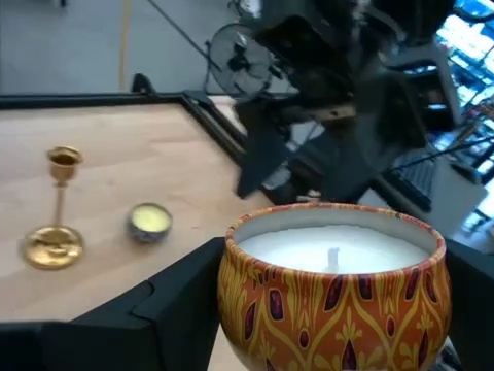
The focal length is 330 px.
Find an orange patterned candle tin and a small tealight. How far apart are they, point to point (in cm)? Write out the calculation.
Orange patterned candle tin: pixel (333, 278), depth ≈ 6.4 cm
Small tealight: pixel (149, 218), depth ≈ 49.6 cm
Difference across the image ≈ 22.1 cm
Depth difference = 49.6 − 6.4 = 43.2 cm
Straight-line distance = √(difference across the image² + depth difference²) = √(22.1² + 43.2²) = 48.5 cm
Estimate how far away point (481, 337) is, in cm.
7.7
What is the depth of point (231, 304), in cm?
7.6
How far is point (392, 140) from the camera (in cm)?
21.4
